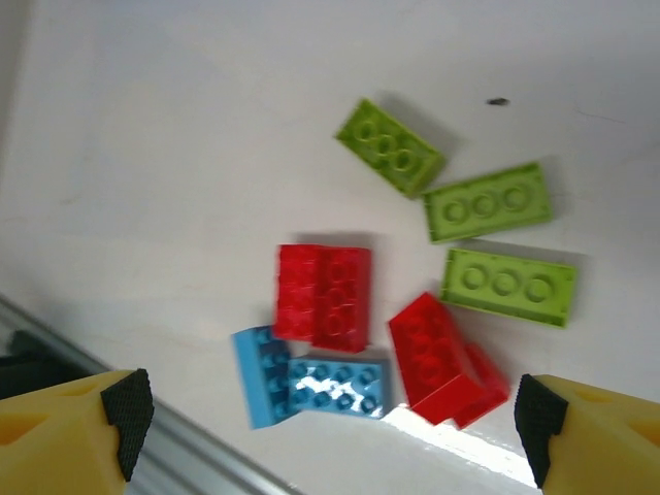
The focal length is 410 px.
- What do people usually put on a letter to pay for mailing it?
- A postage stamp
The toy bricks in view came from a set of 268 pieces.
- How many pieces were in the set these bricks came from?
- 268 pieces
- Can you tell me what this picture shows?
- Several colorful toy building bricks lie scattered on a pale surface, with the yellow and black fingers of a gripper at the bottom corners.
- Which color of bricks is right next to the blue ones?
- Red
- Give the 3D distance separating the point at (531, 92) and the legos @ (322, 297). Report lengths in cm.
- 17.0 cm
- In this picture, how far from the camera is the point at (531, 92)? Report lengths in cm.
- 22.4 cm
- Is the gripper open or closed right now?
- Open
